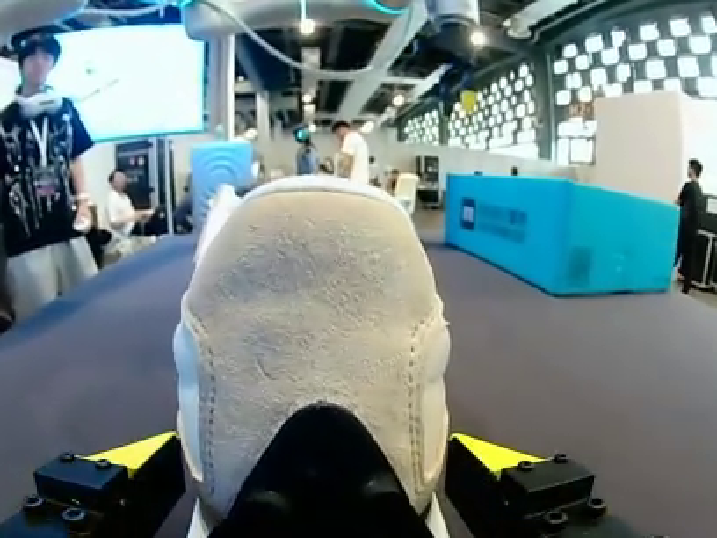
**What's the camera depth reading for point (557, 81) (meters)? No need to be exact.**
4.9 m.

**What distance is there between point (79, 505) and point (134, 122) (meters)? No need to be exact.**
2.0 m.

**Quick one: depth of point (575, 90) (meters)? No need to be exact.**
4.7 m.

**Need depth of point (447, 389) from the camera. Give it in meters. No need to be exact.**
0.2 m.

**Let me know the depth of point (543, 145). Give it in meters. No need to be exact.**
5.5 m.

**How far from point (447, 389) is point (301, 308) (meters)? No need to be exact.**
0.2 m.

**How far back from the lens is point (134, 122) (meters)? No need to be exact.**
1.5 m.

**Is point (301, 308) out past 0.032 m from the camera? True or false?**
True.

